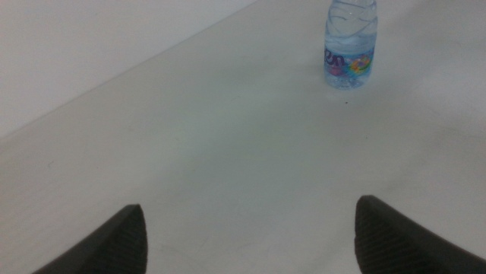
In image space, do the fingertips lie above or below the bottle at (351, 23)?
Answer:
The fingertips appear below the bottle at (351, 23) in the image.
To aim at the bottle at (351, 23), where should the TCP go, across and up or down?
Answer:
Correction is 4.9 in to the right and 2.0 in up.
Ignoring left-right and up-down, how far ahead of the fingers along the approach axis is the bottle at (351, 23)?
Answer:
I'd say 12.9 in.
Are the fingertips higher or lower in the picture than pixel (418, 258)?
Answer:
The fingertips are higher in the picture.
